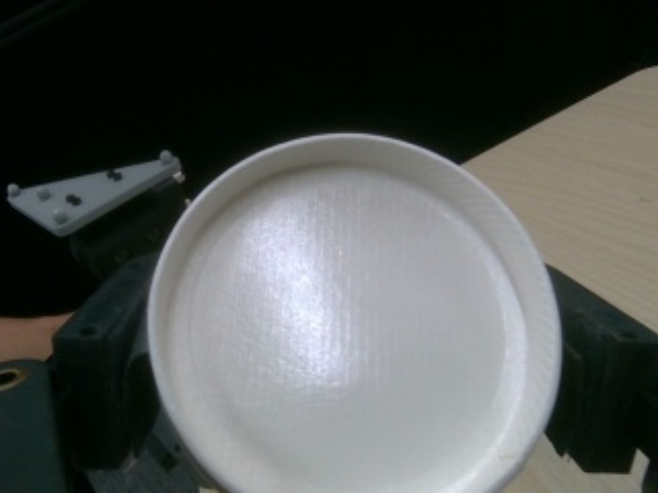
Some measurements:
[request] Give me the depth of point <622, 114>. Answer in millimeters. Answer in JSON.
[reply] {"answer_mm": 473}
[request] Give me the direct distance from point <227, 389> to point <453, 107>. Answer in millimeters. Answer in JSON.
[reply] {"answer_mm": 1077}
[request] Give me the depth of point <393, 467>. Answer in millimeters. Answer in JSON.
[reply] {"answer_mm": 71}
